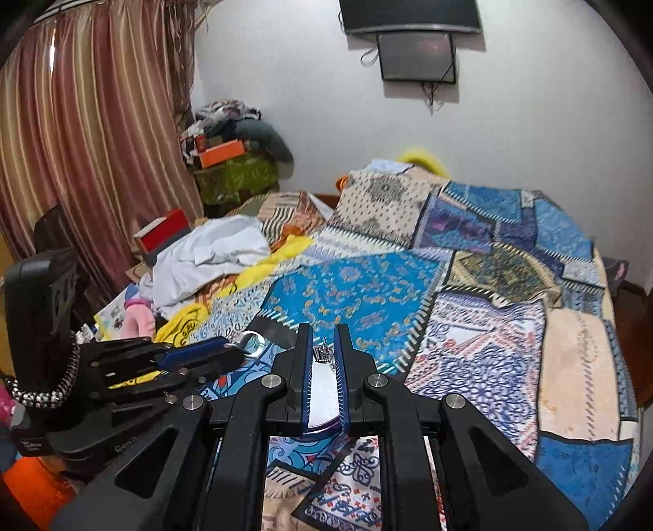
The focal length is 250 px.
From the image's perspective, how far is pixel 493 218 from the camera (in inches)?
22.28

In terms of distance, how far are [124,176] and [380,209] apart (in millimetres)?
1679

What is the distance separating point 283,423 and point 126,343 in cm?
17.1

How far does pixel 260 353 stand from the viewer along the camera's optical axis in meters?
0.295

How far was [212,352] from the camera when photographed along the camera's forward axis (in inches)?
6.10

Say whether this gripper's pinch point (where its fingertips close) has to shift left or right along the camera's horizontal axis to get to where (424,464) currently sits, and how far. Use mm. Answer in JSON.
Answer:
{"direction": "right", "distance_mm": 23}

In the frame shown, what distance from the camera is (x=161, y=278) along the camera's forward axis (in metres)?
0.719

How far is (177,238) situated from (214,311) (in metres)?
0.838

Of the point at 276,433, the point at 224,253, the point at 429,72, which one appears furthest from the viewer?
the point at 429,72

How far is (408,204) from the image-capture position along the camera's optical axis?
0.585 meters

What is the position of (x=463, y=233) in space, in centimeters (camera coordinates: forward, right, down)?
(56.1, 37.1, -9.4)

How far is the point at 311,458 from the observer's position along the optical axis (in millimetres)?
182

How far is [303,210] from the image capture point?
1.050 m

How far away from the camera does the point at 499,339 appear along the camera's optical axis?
0.719ft

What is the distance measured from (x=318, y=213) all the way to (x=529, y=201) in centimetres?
81.2

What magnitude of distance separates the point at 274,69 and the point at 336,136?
0.663 meters

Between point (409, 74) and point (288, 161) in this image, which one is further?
point (288, 161)

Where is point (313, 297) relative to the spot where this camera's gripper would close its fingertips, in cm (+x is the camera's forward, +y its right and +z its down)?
(22.5, -0.7, 0.1)

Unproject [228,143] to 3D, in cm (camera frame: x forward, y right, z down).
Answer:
(132.2, -54.4, -77.0)

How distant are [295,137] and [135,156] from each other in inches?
45.31

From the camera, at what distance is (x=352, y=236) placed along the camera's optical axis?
60.3cm

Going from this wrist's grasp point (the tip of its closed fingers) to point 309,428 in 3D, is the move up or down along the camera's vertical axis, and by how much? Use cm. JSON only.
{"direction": "down", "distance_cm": 10.2}

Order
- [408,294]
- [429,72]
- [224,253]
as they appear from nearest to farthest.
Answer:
[408,294] < [224,253] < [429,72]

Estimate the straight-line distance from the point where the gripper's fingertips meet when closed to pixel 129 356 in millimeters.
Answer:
138

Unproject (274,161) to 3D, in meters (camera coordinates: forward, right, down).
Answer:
(1.702, -0.318, -0.789)

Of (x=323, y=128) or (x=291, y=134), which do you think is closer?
(x=323, y=128)

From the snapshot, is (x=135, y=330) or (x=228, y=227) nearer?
(x=135, y=330)
